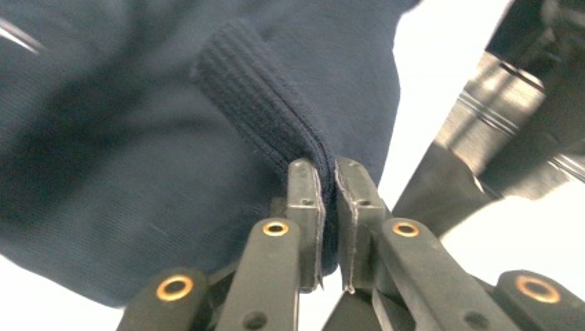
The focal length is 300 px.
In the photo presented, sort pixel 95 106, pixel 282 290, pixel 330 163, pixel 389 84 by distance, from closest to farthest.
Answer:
1. pixel 282 290
2. pixel 330 163
3. pixel 95 106
4. pixel 389 84

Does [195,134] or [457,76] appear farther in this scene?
[457,76]

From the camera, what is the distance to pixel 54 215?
5.15 inches

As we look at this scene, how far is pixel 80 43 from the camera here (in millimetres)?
169

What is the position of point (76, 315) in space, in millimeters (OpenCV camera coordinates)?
(-93, 64, 128)

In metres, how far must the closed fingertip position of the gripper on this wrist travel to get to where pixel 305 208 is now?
0.035

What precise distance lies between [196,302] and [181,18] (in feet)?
0.702

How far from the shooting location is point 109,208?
0.137 meters

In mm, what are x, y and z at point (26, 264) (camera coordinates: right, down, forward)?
(-108, 40, 121)

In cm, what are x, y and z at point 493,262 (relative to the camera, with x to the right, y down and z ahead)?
(17.6, 8.6, 26.1)

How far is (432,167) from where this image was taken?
1.014ft

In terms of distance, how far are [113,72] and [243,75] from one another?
0.108 metres

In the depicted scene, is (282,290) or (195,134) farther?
(195,134)

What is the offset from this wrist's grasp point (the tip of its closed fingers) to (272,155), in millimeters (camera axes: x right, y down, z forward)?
(-18, -12, 15)

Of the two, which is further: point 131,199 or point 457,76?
point 457,76

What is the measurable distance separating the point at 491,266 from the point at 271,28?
275 millimetres

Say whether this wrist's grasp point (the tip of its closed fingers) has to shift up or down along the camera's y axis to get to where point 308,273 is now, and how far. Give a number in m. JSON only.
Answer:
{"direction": "down", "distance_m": 0.022}

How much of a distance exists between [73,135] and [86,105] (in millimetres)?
19

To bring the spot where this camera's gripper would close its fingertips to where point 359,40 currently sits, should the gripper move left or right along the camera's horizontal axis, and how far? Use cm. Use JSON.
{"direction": "right", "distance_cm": 4.2}

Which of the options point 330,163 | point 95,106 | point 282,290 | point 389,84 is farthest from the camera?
point 389,84

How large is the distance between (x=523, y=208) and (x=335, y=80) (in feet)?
0.800

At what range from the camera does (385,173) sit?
21.0 cm

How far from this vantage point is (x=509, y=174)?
0.463 metres

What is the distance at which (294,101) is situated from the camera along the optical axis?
116 millimetres

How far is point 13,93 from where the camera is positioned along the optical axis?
0.133 meters

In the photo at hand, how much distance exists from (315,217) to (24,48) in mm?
173

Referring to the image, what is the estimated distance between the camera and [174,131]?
6.85 inches
